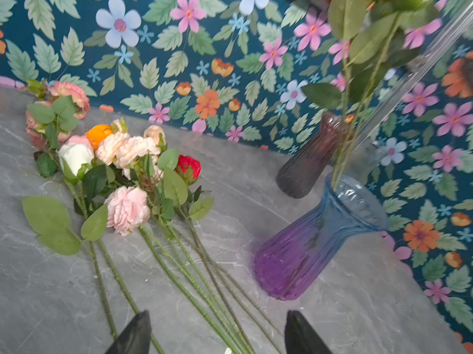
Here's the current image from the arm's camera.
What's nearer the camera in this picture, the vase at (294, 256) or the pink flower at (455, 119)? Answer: vase
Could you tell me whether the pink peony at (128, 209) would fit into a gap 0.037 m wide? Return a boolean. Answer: False
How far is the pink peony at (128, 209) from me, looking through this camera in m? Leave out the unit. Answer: 0.379
